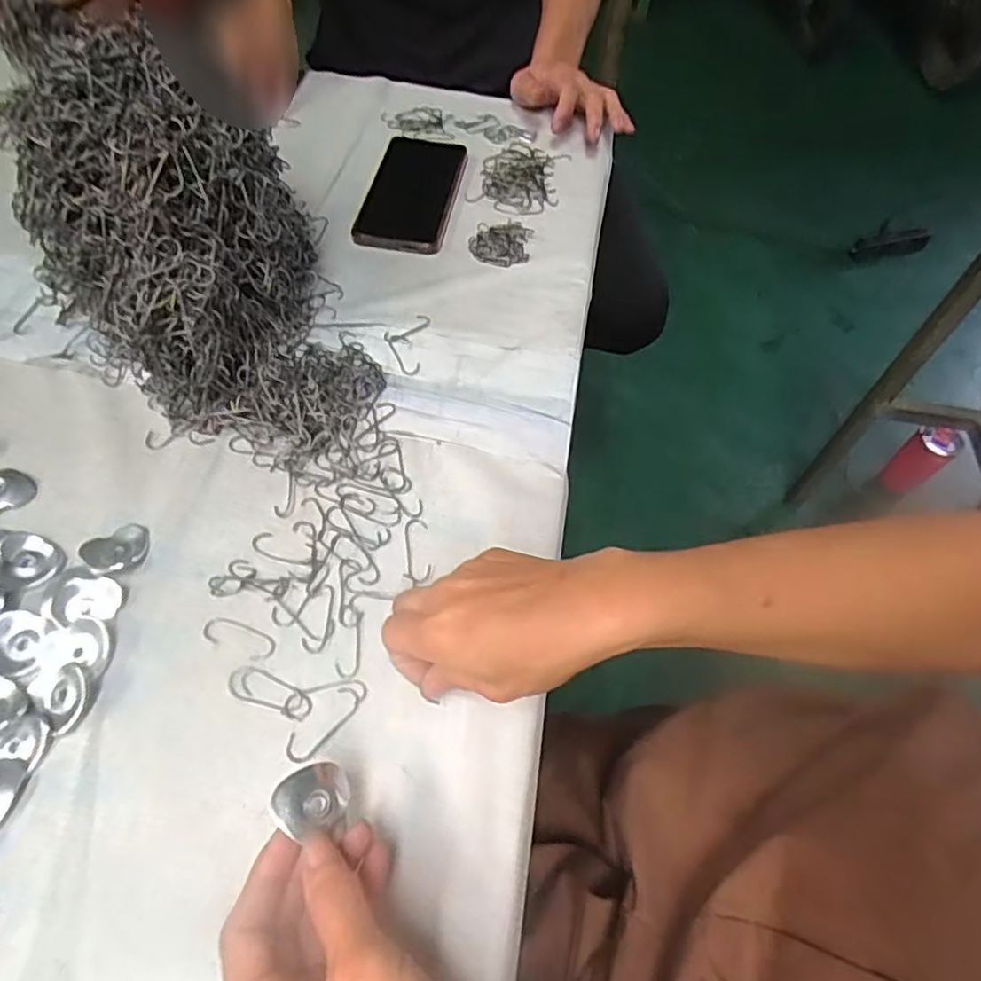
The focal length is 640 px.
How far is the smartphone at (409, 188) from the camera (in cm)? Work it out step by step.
Edge pixels: (425, 140), (392, 250)
Actual span across the view ~ 11.0 cm
Span in pixels = sqrt((425 - 392)**2 + (250 - 140)**2) = 115 px
Distance from the camera = focal length * actual span / span in pixels = 640 * 11.0 / 115 = 61.2 cm
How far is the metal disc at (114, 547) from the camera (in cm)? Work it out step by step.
Edge pixels: (79, 558), (149, 531)
Actual span across the view ~ 4.4 cm
Span in pixels = sqrt((149 - 79)**2 + (558 - 531)**2) = 75 px
Distance from the camera = focal length * actual span / span in pixels = 640 * 4.4 / 75 = 37.5 cm
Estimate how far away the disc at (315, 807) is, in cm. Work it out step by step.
Edge pixels: (269, 802), (349, 802)
Actual span across the view ~ 3.4 cm
Span in pixels = 349 - 269 = 80 px
Distance from the camera = focal length * actual span / span in pixels = 640 * 3.4 / 80 = 27.2 cm
